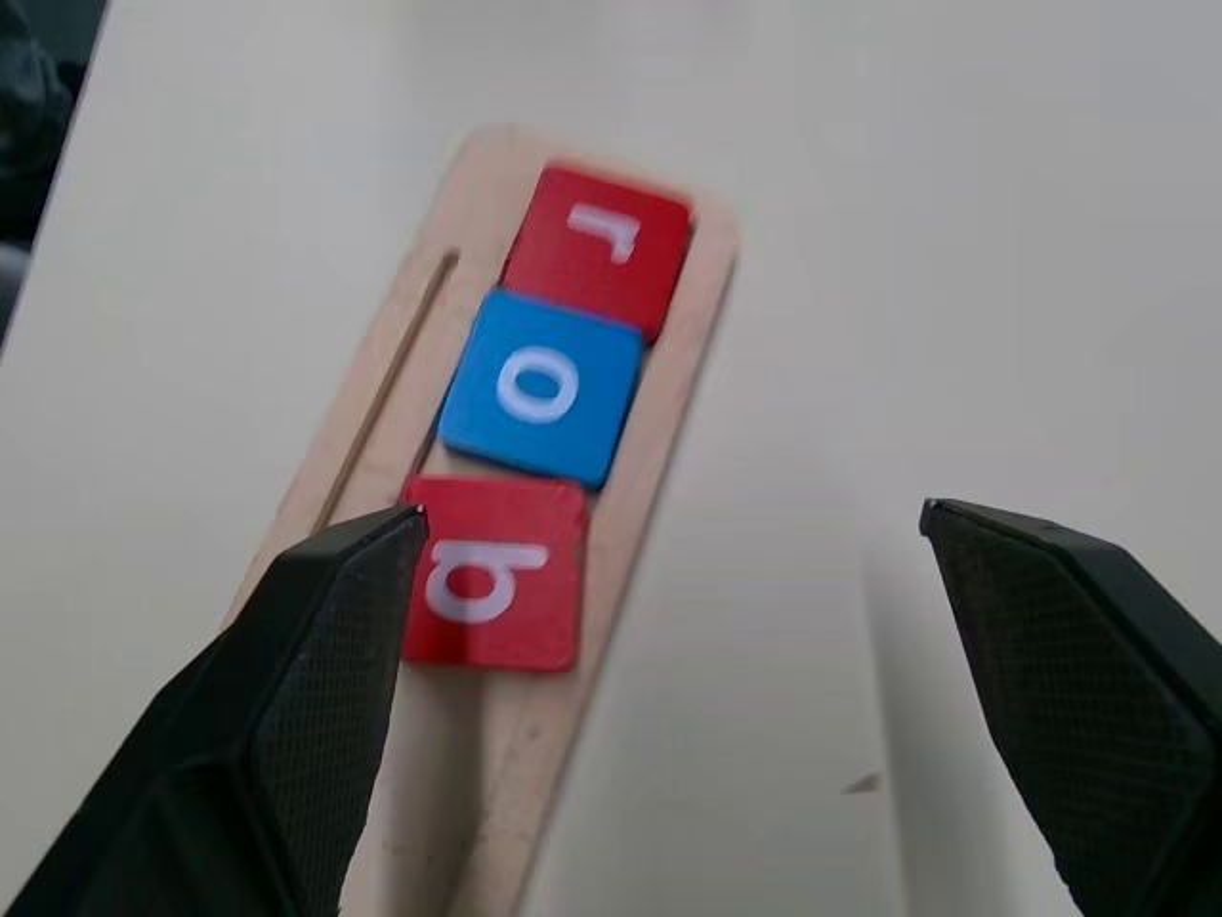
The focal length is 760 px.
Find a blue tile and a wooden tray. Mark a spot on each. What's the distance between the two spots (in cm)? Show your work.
Blue tile: pixel (545, 381), depth ~ 13.6 cm
Wooden tray: pixel (478, 740), depth ~ 11.9 cm
Difference across the image ~ 5.9 cm
Depth difference = 13.6 - 11.9 = 1.7 cm
Distance = sqrt(difference across the image**2 + depth difference**2) = sqrt(5.9**2 + 1.7**2) = 6.1 cm
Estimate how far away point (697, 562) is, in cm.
13.6
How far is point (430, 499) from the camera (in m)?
0.126
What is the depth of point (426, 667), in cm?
12.1
